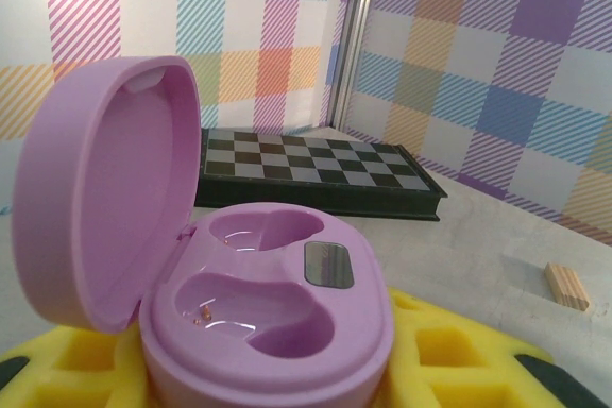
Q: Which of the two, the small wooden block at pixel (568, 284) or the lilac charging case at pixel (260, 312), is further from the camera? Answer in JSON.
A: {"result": "small wooden block"}
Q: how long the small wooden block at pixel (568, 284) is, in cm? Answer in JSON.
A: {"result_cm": 5.8}
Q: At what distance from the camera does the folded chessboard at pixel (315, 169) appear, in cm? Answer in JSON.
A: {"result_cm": 60.7}
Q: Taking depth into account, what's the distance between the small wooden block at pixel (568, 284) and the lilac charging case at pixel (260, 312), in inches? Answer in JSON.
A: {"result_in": 21.6}
